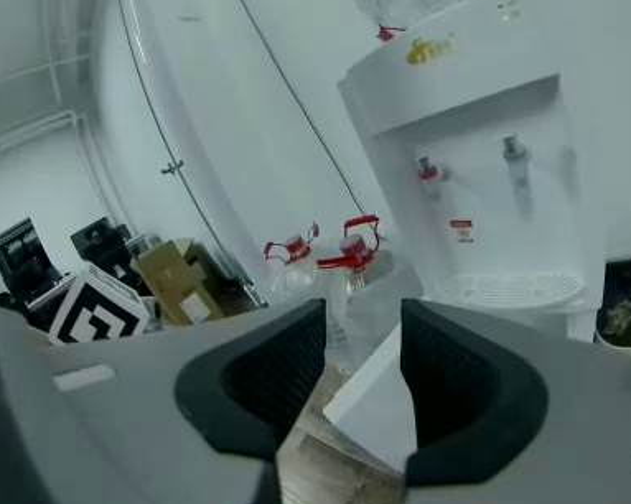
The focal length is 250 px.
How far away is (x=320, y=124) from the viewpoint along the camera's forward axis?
2.150ft

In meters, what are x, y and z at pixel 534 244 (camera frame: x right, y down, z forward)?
(0.303, 0.009, 0.274)

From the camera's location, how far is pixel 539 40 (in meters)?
0.113

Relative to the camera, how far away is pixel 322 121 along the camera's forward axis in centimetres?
64.5

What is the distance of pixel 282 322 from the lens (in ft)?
0.300

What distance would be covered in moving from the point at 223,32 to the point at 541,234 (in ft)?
3.535

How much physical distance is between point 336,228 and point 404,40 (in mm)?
696

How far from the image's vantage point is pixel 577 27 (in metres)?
0.082

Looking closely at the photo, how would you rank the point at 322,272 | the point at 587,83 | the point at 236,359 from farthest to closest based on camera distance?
the point at 322,272
the point at 587,83
the point at 236,359

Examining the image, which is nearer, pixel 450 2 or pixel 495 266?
pixel 450 2

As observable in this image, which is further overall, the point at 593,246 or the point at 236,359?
the point at 593,246

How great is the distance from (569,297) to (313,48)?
762 millimetres

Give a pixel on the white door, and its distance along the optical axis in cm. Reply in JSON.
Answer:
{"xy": [374, 407], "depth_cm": 40.9}

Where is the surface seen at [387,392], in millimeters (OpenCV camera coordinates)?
(114, 250, 420)

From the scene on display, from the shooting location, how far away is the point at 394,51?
214 millimetres

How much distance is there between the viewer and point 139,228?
3625 mm

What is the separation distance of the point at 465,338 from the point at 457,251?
35.5 cm

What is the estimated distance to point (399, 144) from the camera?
30.4 cm
